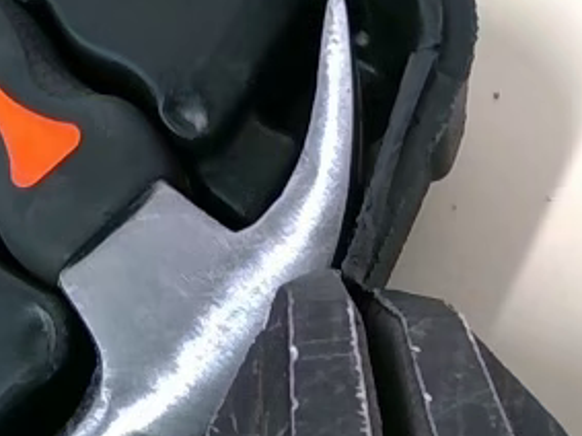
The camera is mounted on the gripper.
the hammer at x=147, y=336 depth (from camera): 109 mm
line length the hammer at x=147, y=336 to pixel x=428, y=434: 53 mm
sensor-to-pixel x=358, y=262 distance: 110 mm
pixel x=297, y=237 camera distance: 112 mm
pixel x=284, y=402 depth from viewpoint: 70 mm
depth reading for pixel x=3, y=365: 116 mm
pixel x=428, y=434 camera range: 65 mm
3D distance between pixel x=3, y=365 and pixel x=358, y=262: 53 mm
